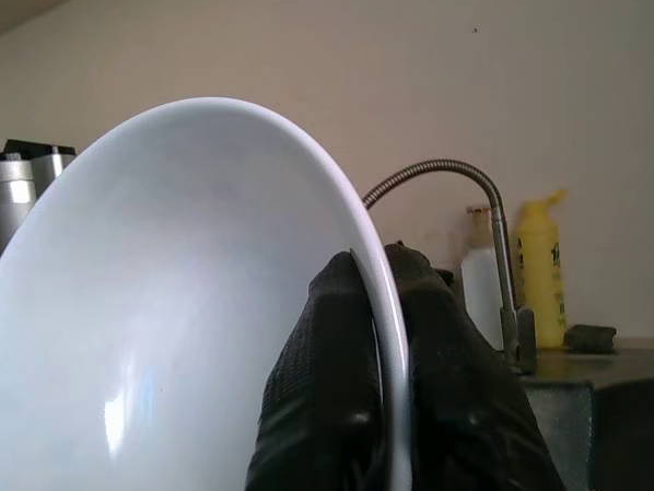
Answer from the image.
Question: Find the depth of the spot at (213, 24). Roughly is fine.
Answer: 834 mm

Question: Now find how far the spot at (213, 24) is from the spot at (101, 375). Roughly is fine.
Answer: 840 mm

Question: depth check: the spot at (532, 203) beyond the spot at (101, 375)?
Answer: yes

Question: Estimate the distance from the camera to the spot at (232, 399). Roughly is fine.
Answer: 136 mm

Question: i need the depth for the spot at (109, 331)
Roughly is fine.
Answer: 148 mm

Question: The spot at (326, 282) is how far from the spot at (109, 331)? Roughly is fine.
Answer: 104 mm

